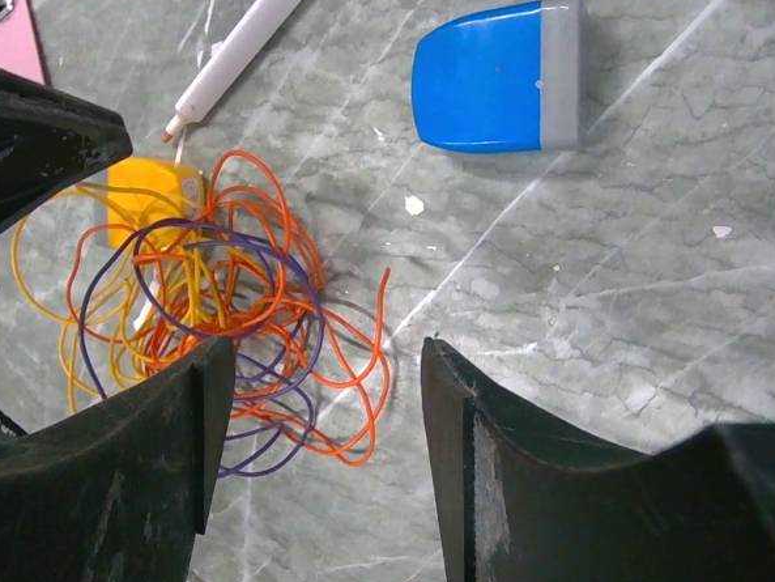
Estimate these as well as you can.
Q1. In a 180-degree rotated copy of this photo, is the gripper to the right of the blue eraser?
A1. yes

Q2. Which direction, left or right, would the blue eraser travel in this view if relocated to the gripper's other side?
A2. left

